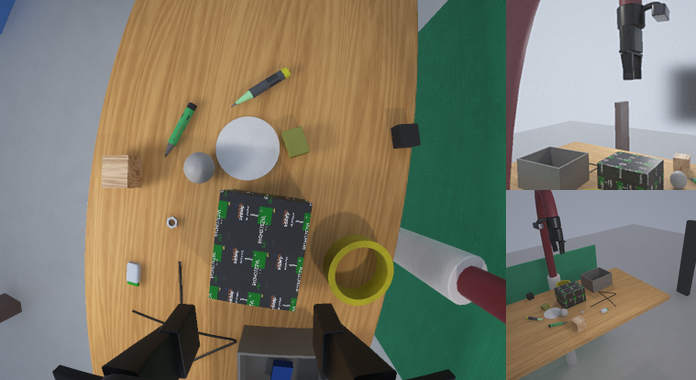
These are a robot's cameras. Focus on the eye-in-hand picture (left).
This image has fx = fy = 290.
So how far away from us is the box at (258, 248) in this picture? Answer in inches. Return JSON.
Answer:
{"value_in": 13.2}
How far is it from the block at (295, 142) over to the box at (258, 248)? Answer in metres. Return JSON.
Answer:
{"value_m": 0.154}
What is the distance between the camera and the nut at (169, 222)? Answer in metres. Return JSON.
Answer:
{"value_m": 0.432}
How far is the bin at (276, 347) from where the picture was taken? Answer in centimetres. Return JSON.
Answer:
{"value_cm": 36.4}
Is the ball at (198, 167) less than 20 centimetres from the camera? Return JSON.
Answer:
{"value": false}
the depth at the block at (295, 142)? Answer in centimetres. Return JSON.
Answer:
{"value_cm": 39.3}
